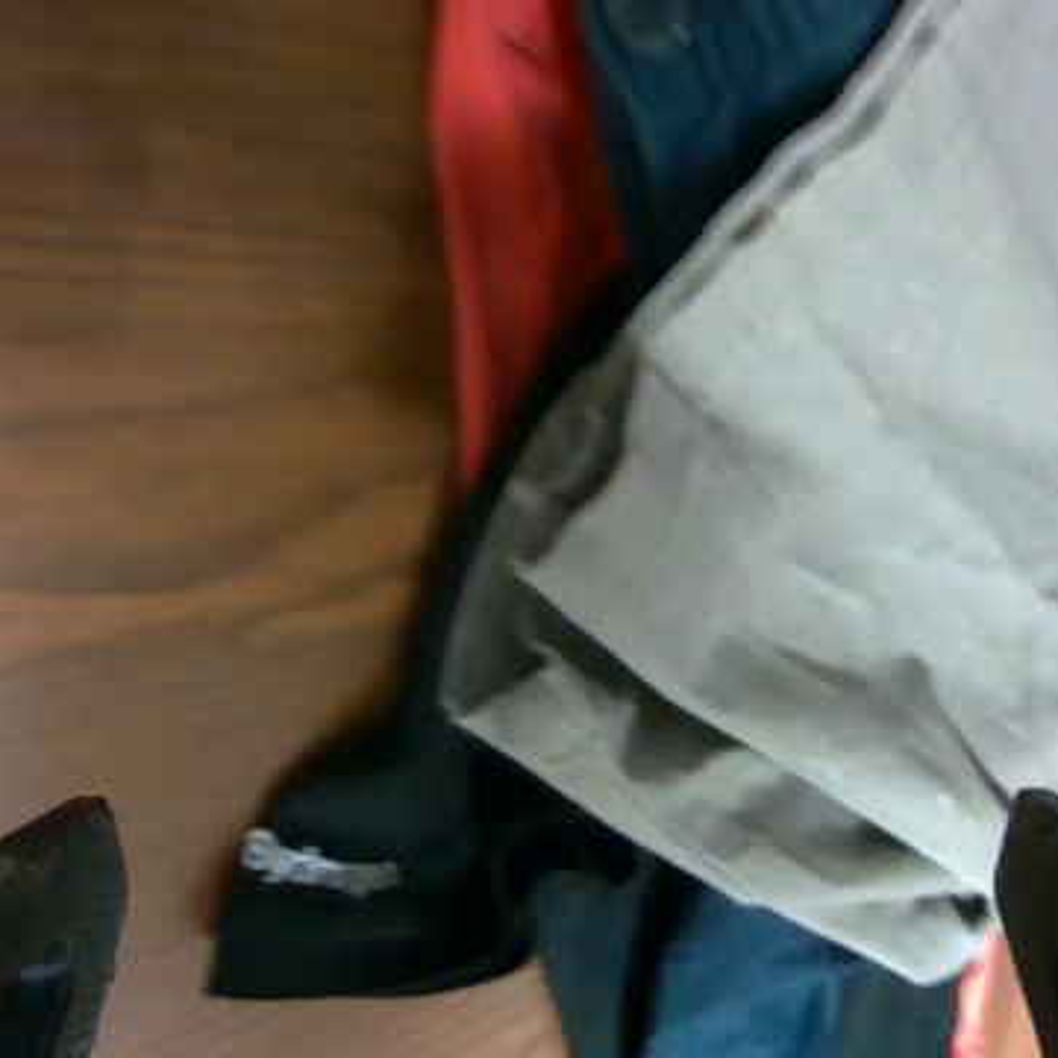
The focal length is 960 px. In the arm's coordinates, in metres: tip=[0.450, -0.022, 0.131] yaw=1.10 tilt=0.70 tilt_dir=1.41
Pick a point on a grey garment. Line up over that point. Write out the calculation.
Grey garment: at (1035, 530)
Going straight down, the gripper lands at: (137, 566)
Error right in the image: about 0.187 m
Error up in the image: about 0.001 m
Image right, in the arm's axes = (cos(yaw), sin(yaw)) = (cos(1.10), sin(1.10)) = (0.454, 0.891)
Image up, in the arm's axes = (-sin(yaw), cos(yaw)) = (-0.891, 0.454)
Move = error right * image right + error up * image up = 0.187 * (0.454, 0.891) + 0.001 * (-0.891, 0.454) = (0.084, 0.167) m
Target = tip + move = (0.450, -0.022) + (0.084, 0.167) = (0.534, 0.145) m
Distance to move = sqrt(0.084^2 + 0.167^2) = 0.187 m
Lined up before the move (within 0.02 m)? 0.187 >= 0.02, so no
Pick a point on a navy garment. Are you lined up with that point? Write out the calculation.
Navy garment: at (721, 72)
Going straight down, the gripper lands at: (137, 566)
Error right in the image: about 0.099 m
Error up in the image: about 0.100 m
Image right, in the arm's axes = (cos(yaw), sin(yaw)) = (cos(1.10), sin(1.10)) = (0.454, 0.891)
Image up, in the arm's axes = (-sin(yaw), cos(yaw)) = (-0.891, 0.454)
Move = error right * image right + error up * image up = 0.099 * (0.454, 0.891) + 0.100 * (-0.891, 0.454) = (-0.044, 0.134) m
Target = tip + move = (0.450, -0.022) + (-0.044, 0.134) = (0.406, 0.112) m
Distance to move = sqrt((-0.044)^2 + 0.134^2) = 0.141 m
Lined up (within 0.02 m)? 0.141 >= 0.02, so no
